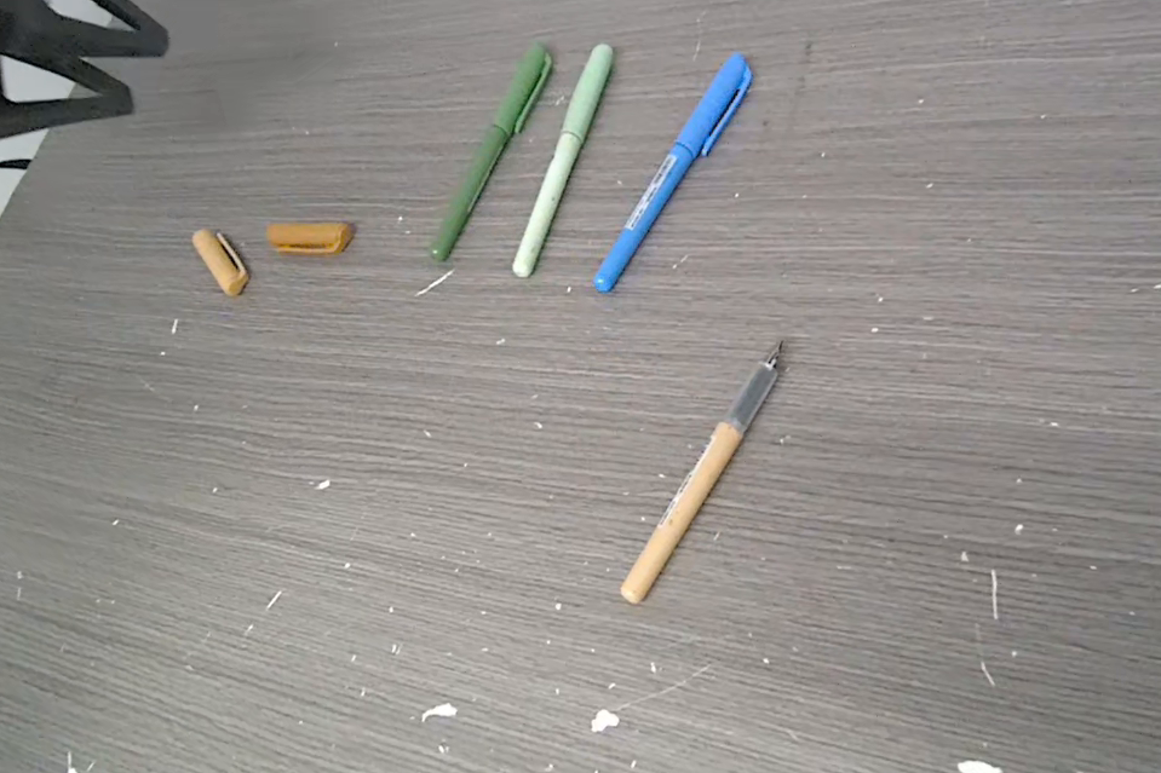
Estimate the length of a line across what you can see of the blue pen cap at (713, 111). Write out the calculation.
Real size ≈ 5.5 cm
Opposite edges: (690, 150), (746, 59)
Size in the image = √((746 − 690)² + (150 − 59)²) = 107 px
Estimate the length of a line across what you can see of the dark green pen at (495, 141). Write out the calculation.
Real size ≈ 13.7 cm
Opposite edges: (433, 258), (546, 47)
Size in the image = √((546 − 433)² + (258 − 47)²) = 239 px
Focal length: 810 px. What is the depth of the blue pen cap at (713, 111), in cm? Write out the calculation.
Depth = focal length × real size ÷ size in the image = 810 × 5.5 ÷ 107 = 41.6 cm
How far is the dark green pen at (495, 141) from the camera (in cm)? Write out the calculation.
Depth = focal length × real size ÷ size in the image = 810 × 13.7 ÷ 239 = 46.4 cm
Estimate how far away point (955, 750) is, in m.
0.279
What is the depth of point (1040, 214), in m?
0.344
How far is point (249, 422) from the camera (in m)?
0.454
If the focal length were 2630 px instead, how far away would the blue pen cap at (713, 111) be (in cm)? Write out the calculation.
Depth = focal length × real size ÷ size in the image = 2630 × 5.5 ÷ 107 = 135.2 cm
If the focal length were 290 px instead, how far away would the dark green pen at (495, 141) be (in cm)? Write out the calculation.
Depth = focal length × real size ÷ size in the image = 290 × 13.7 ÷ 239 = 16.6 cm
